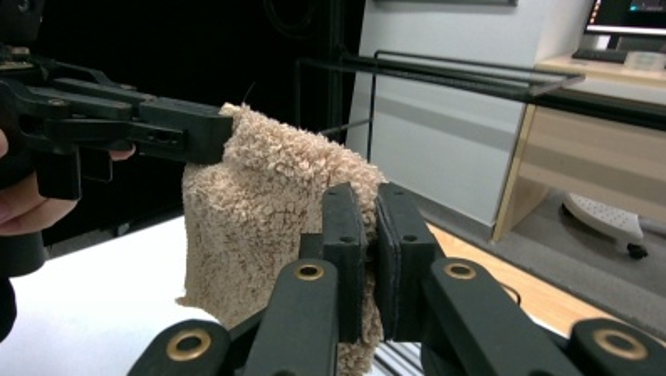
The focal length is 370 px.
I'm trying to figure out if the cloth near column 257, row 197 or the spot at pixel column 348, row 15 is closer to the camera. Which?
cloth near column 257, row 197
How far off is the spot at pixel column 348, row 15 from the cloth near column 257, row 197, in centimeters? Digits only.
147.7
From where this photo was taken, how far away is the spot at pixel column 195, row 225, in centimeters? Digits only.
17.9
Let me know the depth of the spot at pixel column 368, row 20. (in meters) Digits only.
1.670
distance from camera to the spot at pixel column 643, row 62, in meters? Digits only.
1.117
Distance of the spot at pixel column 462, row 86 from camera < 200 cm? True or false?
true
